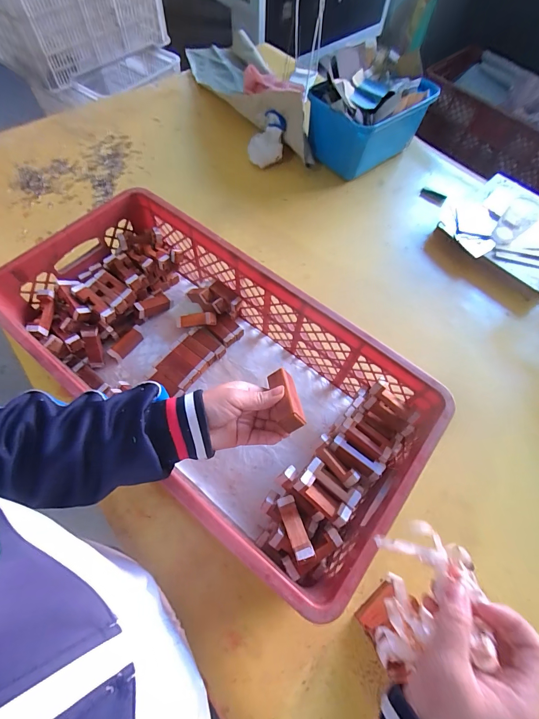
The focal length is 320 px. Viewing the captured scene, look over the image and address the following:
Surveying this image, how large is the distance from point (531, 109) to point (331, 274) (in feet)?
3.354

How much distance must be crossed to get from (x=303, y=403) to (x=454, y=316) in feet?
1.353

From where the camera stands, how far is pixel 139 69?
1.346 meters

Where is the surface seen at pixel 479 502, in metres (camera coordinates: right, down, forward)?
(0.353, 0.241, 0.542)

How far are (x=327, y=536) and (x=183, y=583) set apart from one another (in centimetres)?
23.7

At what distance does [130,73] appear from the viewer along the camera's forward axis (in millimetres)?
1395

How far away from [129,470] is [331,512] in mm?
261

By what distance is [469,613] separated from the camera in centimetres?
22.4

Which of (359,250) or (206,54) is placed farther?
(206,54)

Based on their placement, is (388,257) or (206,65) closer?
(388,257)

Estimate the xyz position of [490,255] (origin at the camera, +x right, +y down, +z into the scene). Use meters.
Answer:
(0.509, -0.241, 0.746)

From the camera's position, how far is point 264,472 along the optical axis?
54.3 cm

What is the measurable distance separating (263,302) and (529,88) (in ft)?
4.533

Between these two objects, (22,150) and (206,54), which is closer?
(22,150)

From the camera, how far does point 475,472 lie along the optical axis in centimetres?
56.5

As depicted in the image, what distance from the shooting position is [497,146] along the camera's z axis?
1.160 meters

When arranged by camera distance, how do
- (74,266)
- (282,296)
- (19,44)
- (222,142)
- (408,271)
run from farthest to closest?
(19,44) > (222,142) > (408,271) > (74,266) > (282,296)

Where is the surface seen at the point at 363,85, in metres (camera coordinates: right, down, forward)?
(0.238, -0.695, 0.819)

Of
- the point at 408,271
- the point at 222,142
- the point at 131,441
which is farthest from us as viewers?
the point at 222,142

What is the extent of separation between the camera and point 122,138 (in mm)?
886

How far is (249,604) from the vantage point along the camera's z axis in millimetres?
470

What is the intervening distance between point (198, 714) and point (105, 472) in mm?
257

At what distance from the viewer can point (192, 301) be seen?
66.8cm
